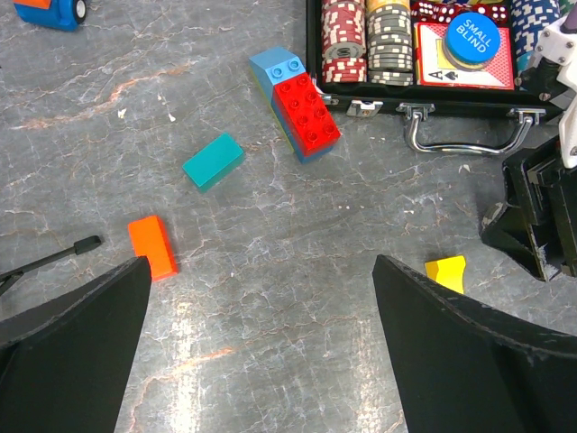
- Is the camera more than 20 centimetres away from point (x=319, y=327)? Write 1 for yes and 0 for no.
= 1
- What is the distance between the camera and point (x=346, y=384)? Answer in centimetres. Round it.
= 34
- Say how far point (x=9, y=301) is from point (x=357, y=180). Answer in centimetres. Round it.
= 33
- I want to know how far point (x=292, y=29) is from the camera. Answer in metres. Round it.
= 0.40
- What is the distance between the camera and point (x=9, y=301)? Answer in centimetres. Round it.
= 32
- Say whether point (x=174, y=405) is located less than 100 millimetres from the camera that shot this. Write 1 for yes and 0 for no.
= 0
